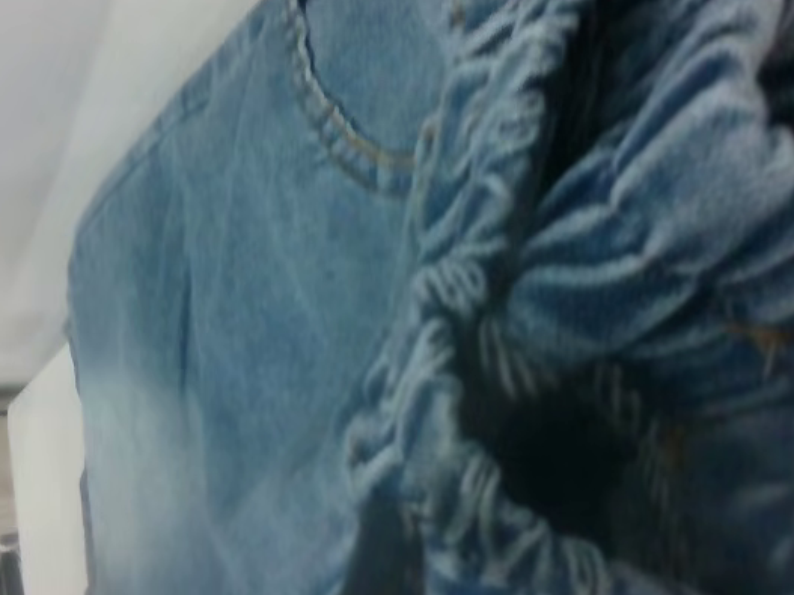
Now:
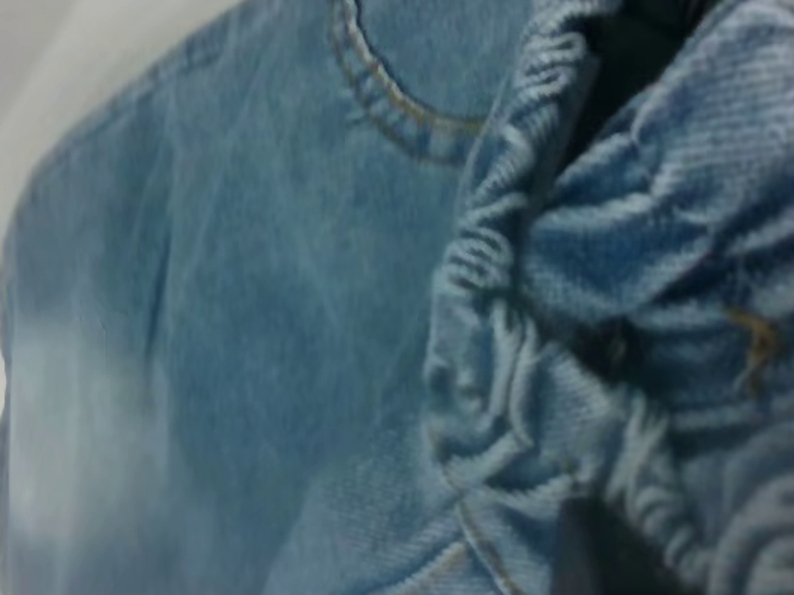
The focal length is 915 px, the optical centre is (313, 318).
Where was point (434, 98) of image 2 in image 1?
[380, 134]
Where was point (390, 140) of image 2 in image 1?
[350, 177]
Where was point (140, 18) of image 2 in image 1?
[155, 81]
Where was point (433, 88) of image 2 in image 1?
[377, 124]
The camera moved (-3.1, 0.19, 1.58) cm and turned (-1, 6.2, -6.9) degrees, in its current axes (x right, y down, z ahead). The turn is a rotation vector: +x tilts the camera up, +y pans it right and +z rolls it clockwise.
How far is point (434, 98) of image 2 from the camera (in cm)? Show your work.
Match in image 1: (380, 134)
Lens distortion: small
Without the rotation = (380, 134) rotated by (1, -6.2, 6.9) degrees = (304, 121)
Parallax in x = 304 − 434 = -130 px
Pixels from centre = 304 − 313 = -9 px
Depth = (focal length × move right − pixels from centre × move ahead) ÷ parallax = (915 × (-3.1) − (-9) × 1.58) ÷ (-130) = (-2836.5 − (-14.22)) ÷ (-130) = -2822.28 ÷ (-130) = 21.7 cm
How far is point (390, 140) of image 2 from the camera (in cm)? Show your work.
Match in image 1: (350, 177)
Lens distortion: small
Without the rotation = (350, 177) rotated by (1, -6.2, 6.9) degrees = (269, 160)
Parallax in x = 269 − 390 = -121 px
Pixels from centre = 269 − 313 = -44 px
Depth = (focal length × move right − pixels from centre × move ahead) ÷ parallax = (915 × (-3.1) − (-44) × 1.58) ÷ (-121) = (-2836.5 − (-69.52)) ÷ (-121) = -2766.98 ÷ (-121) = 22.9 cm
